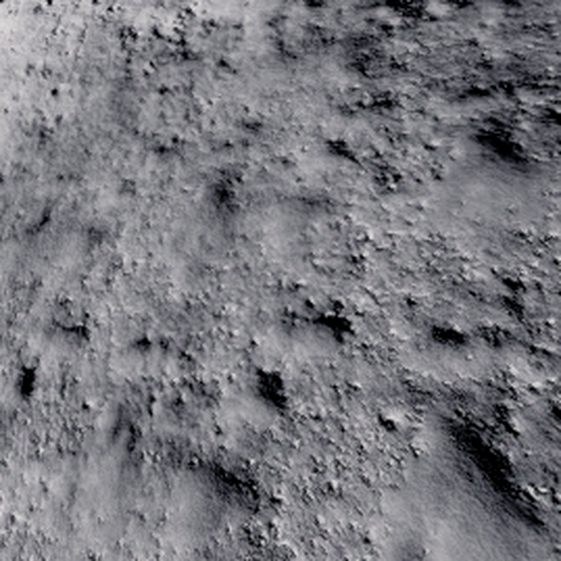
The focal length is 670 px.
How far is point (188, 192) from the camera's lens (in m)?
11.1

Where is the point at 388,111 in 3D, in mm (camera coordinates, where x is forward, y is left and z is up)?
(10245, -1570, 2585)

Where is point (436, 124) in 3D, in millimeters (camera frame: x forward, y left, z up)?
(9593, -2114, 2222)

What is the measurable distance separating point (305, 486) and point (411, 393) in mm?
1409

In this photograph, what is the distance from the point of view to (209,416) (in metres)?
7.88

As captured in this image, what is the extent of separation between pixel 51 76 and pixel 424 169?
1211cm

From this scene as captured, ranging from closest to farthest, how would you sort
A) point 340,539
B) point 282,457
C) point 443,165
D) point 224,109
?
point 340,539, point 282,457, point 443,165, point 224,109

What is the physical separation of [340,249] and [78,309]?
432 centimetres

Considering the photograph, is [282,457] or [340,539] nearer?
[340,539]

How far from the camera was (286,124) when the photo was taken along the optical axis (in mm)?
11201

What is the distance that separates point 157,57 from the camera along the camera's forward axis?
15170 mm

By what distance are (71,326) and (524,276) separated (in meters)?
6.37

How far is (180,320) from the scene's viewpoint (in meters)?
9.17

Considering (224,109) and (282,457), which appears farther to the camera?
(224,109)

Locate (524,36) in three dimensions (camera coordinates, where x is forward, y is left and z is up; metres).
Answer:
(10.02, -3.45, 3.57)

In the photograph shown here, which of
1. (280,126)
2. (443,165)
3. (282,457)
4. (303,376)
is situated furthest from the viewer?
(280,126)

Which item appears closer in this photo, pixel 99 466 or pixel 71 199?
pixel 99 466

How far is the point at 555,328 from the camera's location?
6834 mm

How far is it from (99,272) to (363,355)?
16.6ft

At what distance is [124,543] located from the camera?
7.21 meters

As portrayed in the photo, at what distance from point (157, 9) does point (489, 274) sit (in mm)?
13211

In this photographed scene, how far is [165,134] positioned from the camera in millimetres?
12721

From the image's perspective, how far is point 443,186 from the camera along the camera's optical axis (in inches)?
344
